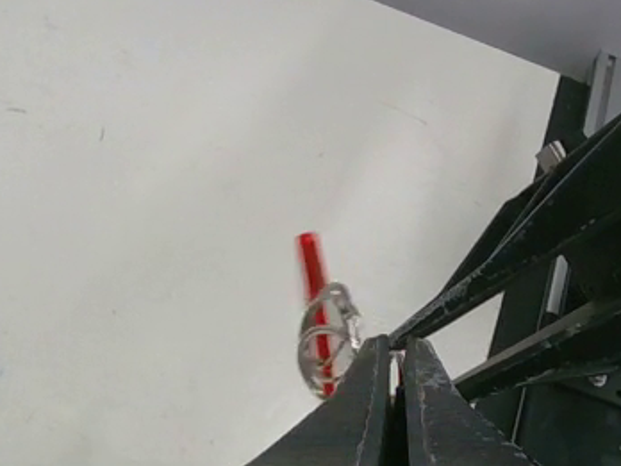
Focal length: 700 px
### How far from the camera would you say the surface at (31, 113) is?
The camera is 59.1 cm from the surface at (31, 113).

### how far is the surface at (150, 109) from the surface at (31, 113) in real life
Roughly 9.0 cm.

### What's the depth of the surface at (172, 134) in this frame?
Depth: 59.5 cm.

